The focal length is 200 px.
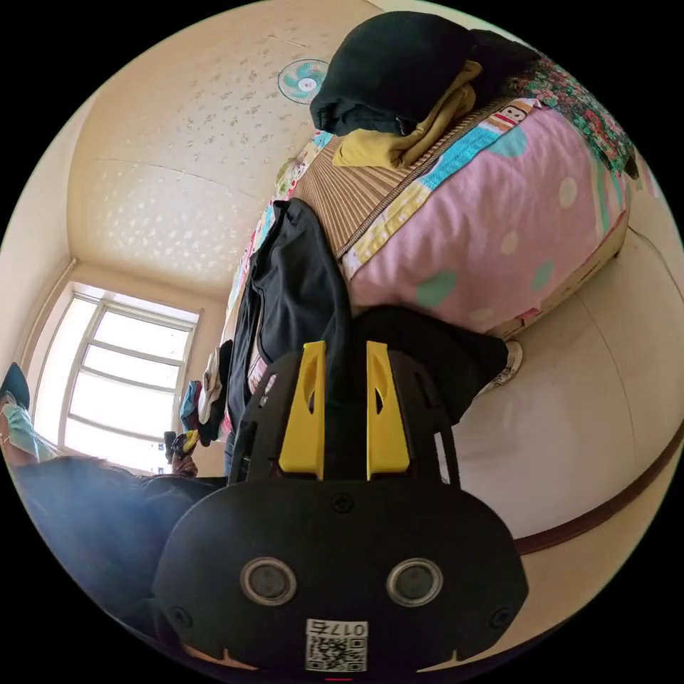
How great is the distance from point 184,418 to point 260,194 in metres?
1.802

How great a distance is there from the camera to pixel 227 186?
120.4cm

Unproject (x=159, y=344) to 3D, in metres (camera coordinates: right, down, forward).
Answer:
(-2.206, -0.051, 1.864)

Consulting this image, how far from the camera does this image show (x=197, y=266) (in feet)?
6.092

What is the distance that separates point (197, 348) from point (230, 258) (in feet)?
3.544

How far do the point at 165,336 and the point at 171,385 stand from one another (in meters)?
0.645

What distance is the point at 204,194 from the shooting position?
3.921ft

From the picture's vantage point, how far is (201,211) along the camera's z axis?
4.376 ft

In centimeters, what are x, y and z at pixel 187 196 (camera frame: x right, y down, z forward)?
(-136.0, -136.5, 115.1)

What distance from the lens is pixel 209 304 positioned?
2229mm

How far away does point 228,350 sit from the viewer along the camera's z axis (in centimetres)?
102.5

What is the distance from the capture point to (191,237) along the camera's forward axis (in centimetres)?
153.4

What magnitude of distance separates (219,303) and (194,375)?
0.991m

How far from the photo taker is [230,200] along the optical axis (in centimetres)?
132.8

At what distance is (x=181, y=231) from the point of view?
4.699ft

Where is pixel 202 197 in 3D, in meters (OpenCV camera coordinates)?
(-1.211, -1.349, 1.215)
